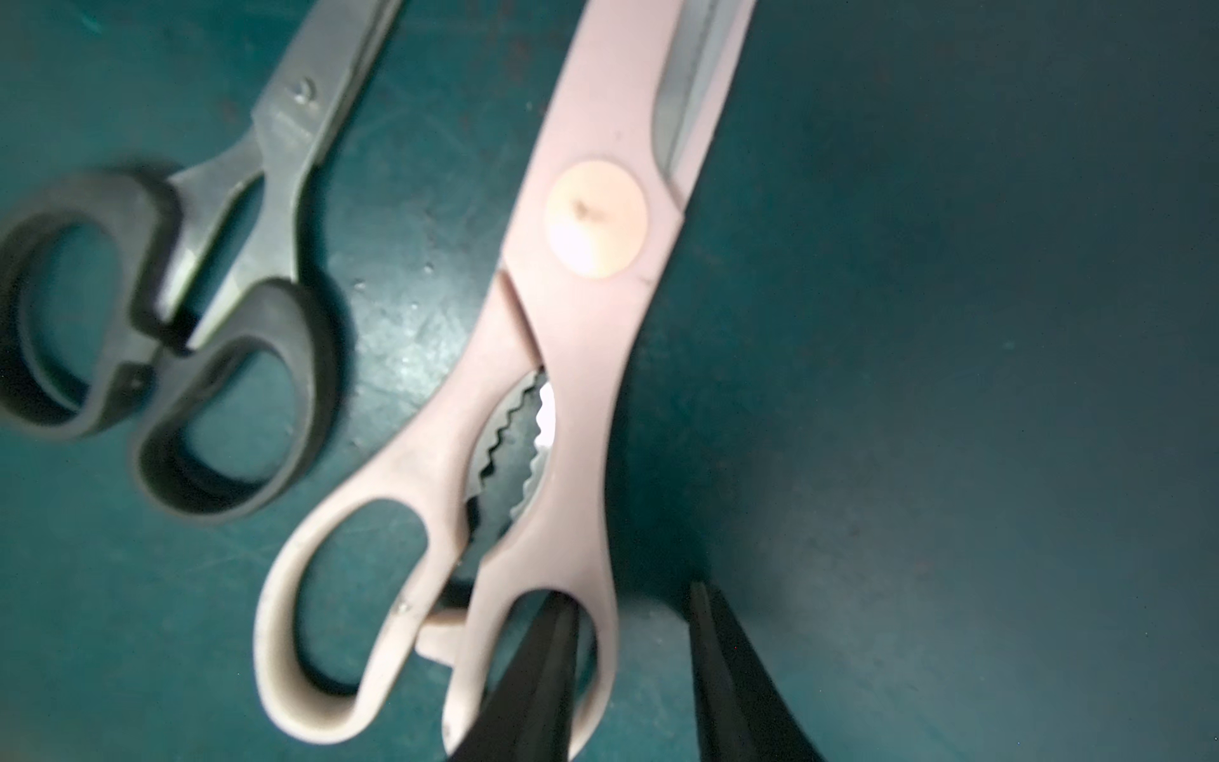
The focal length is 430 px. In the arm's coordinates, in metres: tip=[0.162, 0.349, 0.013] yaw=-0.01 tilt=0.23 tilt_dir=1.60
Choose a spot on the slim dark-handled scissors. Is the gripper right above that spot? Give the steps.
Slim dark-handled scissors: pixel (162, 218)
Where the gripper would land: (632, 610)
Offset right in the picture ≈ -0.082 m
Offset up in the picture ≈ 0.079 m
Picture right, in the arm's axes = (cos(yaw), sin(yaw)) = (cos(-0.01), sin(-0.01)) = (1.000, -0.010)
Picture up, in the arm's axes = (-sin(yaw), cos(yaw)) = (0.010, 1.000)
Move = offset right × picture right + offset up × picture up = -0.082 × (1.000, -0.010) + 0.079 × (0.010, 1.000) = (-0.081, 0.080) m
Target = tip + move = (0.162, 0.349) + (-0.081, 0.080) = (0.081, 0.429) m
Length of the move = √((-0.081)² + 0.080²) = 0.114 m
Lined up (within 0.02 m)? 0.114 ≥ 0.02, so no
